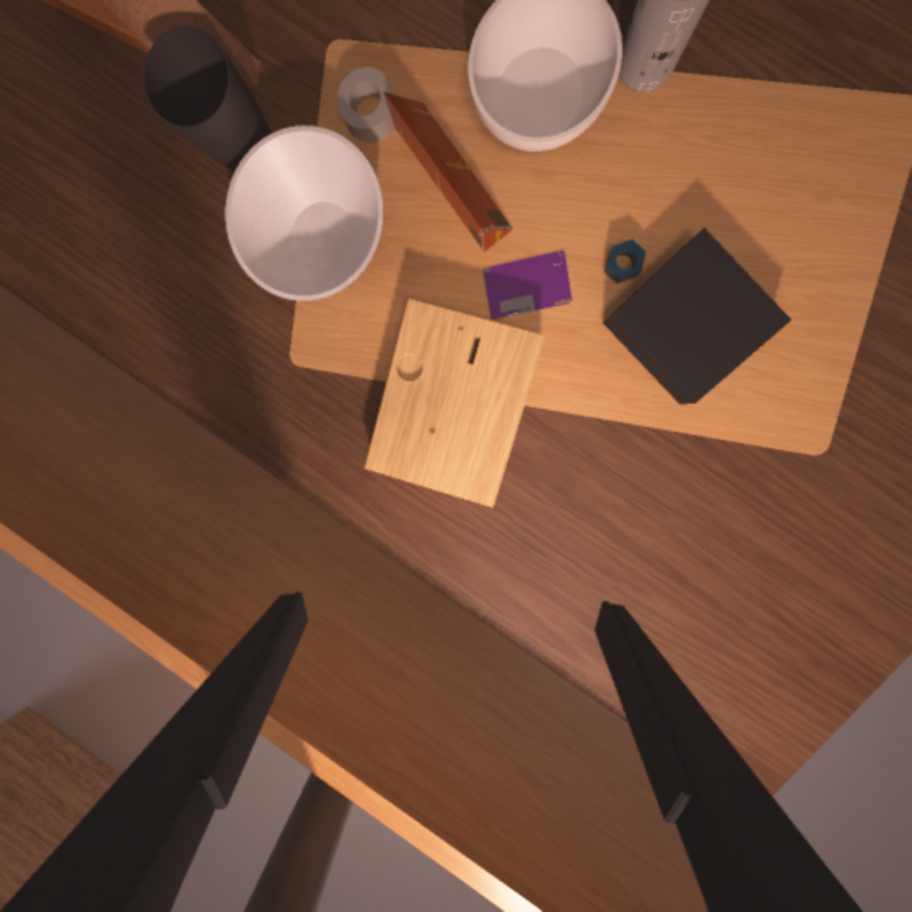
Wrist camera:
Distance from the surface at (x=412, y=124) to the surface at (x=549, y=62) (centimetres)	15.0 cm
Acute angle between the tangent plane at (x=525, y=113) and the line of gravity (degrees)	90 deg
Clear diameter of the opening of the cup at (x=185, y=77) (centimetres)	7.9 cm
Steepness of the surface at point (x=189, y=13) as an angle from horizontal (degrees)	90 deg
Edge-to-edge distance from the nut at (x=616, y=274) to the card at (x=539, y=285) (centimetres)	3.5 cm
